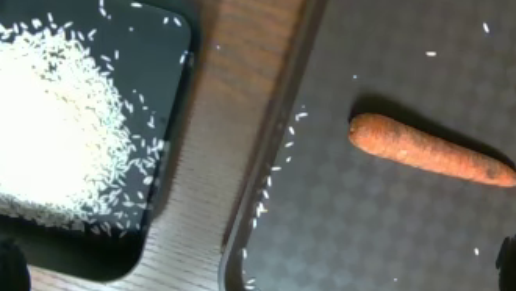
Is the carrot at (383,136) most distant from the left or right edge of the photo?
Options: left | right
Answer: left
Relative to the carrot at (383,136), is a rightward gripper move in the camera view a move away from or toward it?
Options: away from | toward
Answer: toward
